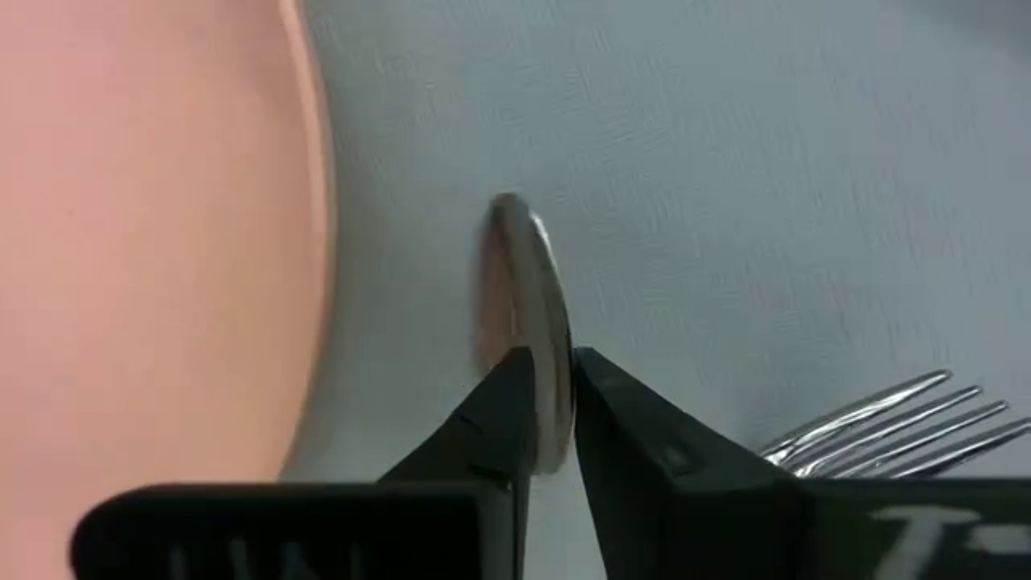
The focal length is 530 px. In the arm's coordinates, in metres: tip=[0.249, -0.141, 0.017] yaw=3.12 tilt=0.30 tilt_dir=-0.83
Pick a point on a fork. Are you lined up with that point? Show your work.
Fork: pixel (825, 450)
Spot straight below the gripper: (575, 344)
Error right in the image: about 0.062 m
Error up in the image: about -0.025 m
Image right, in the arm's axes = (cos(yaw), sin(yaw)) = (cos(3.12), sin(3.12)) = (-1.000, 0.022)
Image up, in the arm's axes = (-sin(yaw), cos(yaw)) = (-0.022, -1.000)
Move = error right * image right + error up * image up = 0.062 * (-1.000, 0.022) + (-0.025) * (-0.022, -1.000) = (-0.061, 0.026) m
New position = tip + move = (0.249, -0.141) + (-0.061, 0.026) = (0.188, -0.115) m
Length of the move = sqrt((-0.061)^2 + 0.026^2) = 0.066 m
Lined up (within 0.02 m)? 0.066 >= 0.02, so no
